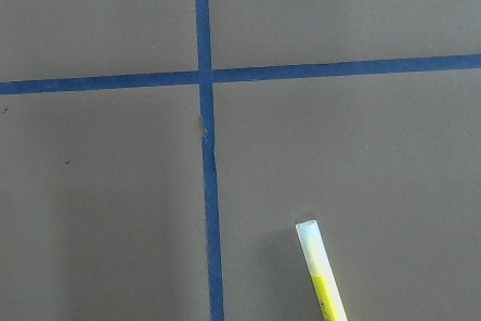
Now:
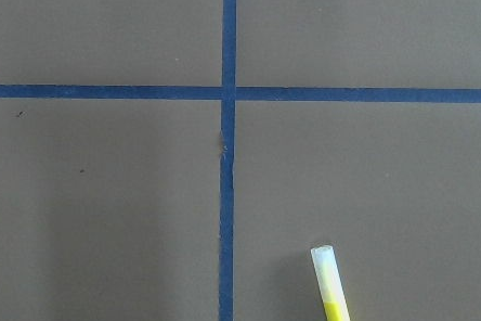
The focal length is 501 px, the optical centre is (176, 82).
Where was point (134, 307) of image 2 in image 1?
[127, 292]
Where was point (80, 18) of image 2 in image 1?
[58, 14]
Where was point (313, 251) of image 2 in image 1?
[298, 226]
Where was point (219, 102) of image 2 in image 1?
[197, 86]
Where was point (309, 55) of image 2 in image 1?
[282, 34]
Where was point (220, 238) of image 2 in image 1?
[206, 219]
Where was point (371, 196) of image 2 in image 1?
[352, 169]
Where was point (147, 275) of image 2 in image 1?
[137, 260]
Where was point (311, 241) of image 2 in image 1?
[295, 216]
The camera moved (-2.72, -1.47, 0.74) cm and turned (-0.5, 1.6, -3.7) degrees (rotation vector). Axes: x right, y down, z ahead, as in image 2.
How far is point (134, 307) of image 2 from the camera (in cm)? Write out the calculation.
Match in image 1: (127, 292)
Lens distortion: small
Without the rotation = (127, 292) rotated by (0.5, -1.6, 3.7) degrees = (100, 284)
Parallax in x = 100 - 134 = -34 px
Pixels from centre = 100 - 176 = -76 px
Depth = (focal length * move right - pixels from centre * move ahead) / parallax = (501 * (-2.72) - (-76) * 0.74) / (-34) = (-1362.72 - (-56.24)) / (-34) = -1306.48 / (-34) = 38.4 cm
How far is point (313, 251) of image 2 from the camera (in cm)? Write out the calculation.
Match in image 1: (298, 226)
Lens distortion: small
Without the rotation = (298, 226) rotated by (0.5, -1.6, 3.7) degrees = (274, 227)
Parallax in x = 274 - 313 = -39 px
Pixels from centre = 274 - 176 = 98 px
Depth = (focal length * move right - pixels from centre * move ahead) / parallax = (501 * (-2.72) - 98 * 0.74) / (-39) = (-1362.72 - 72.52) / (-39) = -1435.24 / (-39) = 36.8 cm
